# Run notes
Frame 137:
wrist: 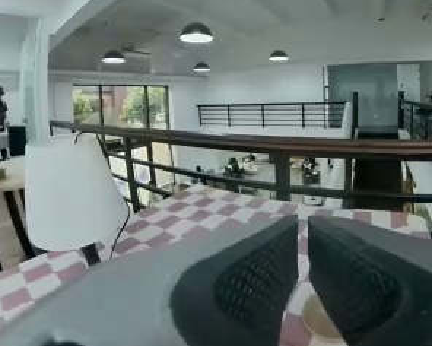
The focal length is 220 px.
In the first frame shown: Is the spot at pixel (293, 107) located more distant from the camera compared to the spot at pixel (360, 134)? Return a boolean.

true

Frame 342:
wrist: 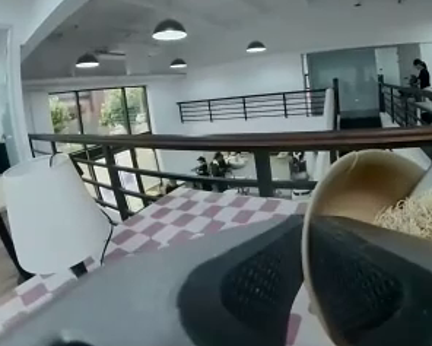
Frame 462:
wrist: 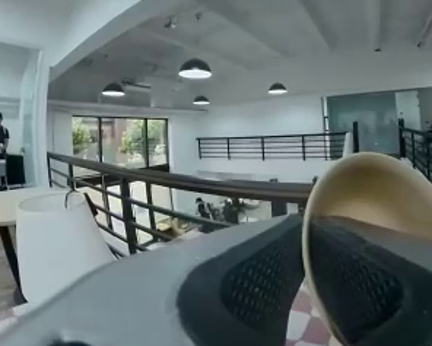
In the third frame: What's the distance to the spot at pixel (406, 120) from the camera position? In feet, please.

14.6ft

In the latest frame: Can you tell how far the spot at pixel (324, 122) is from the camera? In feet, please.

19.2ft

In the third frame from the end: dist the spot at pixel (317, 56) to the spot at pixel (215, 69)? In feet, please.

11.9ft

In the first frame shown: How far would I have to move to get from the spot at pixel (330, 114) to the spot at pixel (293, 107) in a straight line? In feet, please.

3.9ft

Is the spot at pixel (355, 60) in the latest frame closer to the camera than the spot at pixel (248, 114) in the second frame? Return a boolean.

true

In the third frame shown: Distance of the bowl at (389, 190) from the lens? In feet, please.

0.4ft

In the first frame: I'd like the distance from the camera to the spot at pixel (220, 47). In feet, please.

22.6ft

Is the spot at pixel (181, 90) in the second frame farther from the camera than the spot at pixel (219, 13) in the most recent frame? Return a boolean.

true

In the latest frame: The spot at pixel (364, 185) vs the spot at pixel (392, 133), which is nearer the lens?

the spot at pixel (364, 185)

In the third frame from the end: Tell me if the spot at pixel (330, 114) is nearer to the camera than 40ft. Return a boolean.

true

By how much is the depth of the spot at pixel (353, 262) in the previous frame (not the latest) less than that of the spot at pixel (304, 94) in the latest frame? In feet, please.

19.1ft

